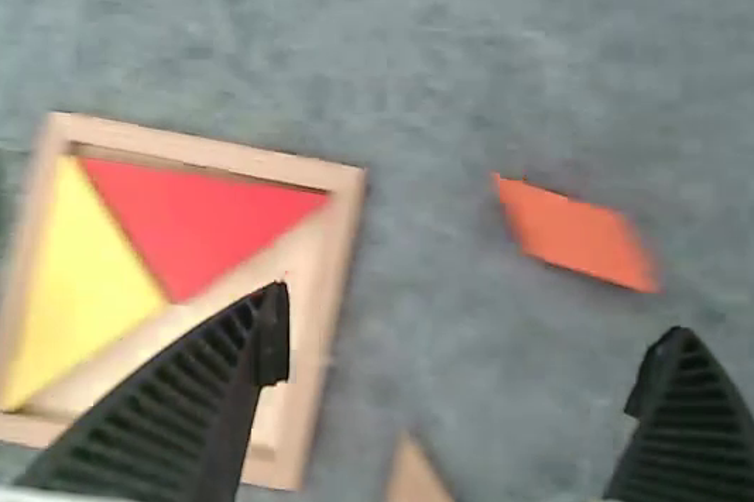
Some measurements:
<question>If the orange parallelogram were pushed directly away from the centre of the photo, which way would it move in the image, left or right?</question>
<answer>Right.</answer>
<question>If the camera pans left, will the orange parallelogram drift toward the middle of the frame?</question>
<answer>No.</answer>
